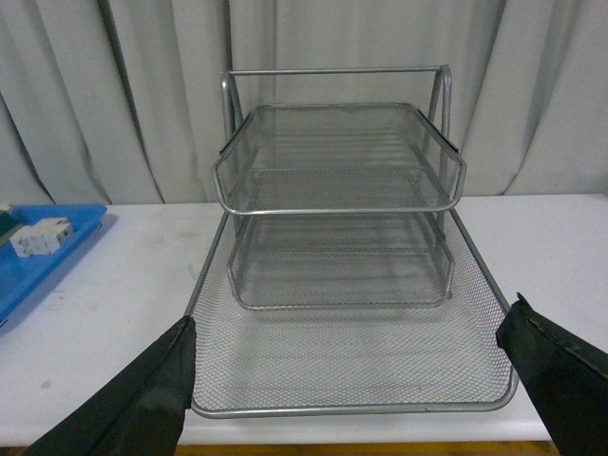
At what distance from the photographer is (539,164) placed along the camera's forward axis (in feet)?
2.166

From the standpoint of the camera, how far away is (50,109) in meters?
0.615

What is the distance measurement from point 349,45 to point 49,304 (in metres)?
0.563

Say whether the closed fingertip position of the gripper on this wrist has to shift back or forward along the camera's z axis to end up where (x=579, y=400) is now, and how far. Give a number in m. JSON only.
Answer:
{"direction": "back", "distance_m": 0.025}

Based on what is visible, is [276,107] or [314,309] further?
[276,107]

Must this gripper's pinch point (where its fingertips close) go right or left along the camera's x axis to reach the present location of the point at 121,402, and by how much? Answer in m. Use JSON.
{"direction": "left", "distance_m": 0.041}

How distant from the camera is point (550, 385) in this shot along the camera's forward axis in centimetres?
8.3

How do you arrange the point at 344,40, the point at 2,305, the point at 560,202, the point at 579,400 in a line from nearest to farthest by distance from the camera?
1. the point at 579,400
2. the point at 2,305
3. the point at 344,40
4. the point at 560,202

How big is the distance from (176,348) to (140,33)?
2.020 feet

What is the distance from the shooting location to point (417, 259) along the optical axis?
555 millimetres

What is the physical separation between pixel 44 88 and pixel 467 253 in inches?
26.38

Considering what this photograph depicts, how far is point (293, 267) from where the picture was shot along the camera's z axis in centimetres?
55.0

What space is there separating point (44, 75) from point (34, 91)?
4.1 cm

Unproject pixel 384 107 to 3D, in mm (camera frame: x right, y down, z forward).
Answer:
(132, -206, 622)

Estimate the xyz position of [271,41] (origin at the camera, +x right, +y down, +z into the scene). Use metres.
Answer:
(-0.051, -0.293, 0.576)

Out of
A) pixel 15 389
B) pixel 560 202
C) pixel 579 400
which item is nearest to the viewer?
pixel 579 400

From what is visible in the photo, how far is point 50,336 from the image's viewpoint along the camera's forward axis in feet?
1.486

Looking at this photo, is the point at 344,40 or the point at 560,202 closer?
the point at 344,40

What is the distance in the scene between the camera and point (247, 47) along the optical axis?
572mm

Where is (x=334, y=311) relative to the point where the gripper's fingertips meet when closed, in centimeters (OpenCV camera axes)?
(3.0, 7.6, 37.3)

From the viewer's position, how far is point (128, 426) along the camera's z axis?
0.223 ft

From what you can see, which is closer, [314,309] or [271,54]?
[314,309]

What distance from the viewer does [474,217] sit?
2.137 feet

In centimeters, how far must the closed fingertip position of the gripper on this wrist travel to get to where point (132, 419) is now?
5.2

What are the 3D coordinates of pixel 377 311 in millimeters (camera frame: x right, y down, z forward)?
(91, 98, 470)

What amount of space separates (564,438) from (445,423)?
304 millimetres

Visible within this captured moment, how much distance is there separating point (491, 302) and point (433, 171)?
204mm
